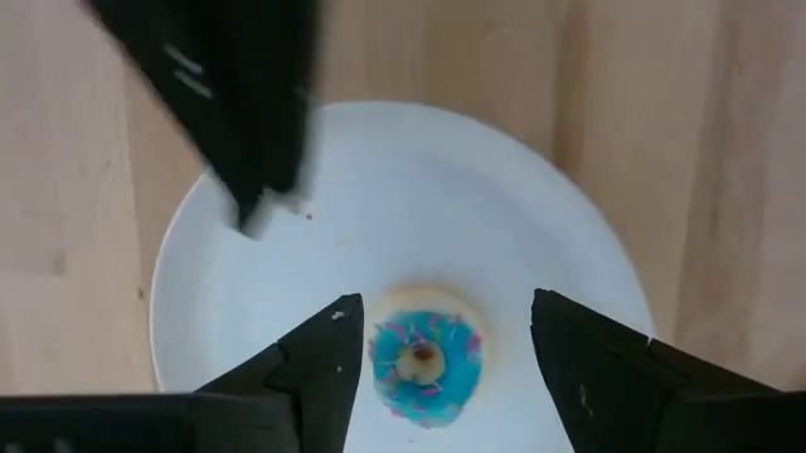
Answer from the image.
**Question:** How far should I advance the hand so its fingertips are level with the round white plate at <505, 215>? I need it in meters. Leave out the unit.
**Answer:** 0.040

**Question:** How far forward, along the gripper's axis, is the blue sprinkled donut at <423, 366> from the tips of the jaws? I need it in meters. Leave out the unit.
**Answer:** 0.033

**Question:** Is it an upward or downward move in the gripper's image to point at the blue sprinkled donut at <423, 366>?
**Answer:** down

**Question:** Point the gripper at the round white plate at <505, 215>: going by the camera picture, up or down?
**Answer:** up

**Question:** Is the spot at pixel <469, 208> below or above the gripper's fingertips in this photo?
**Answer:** above

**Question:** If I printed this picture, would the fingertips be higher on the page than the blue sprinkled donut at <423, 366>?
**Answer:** yes

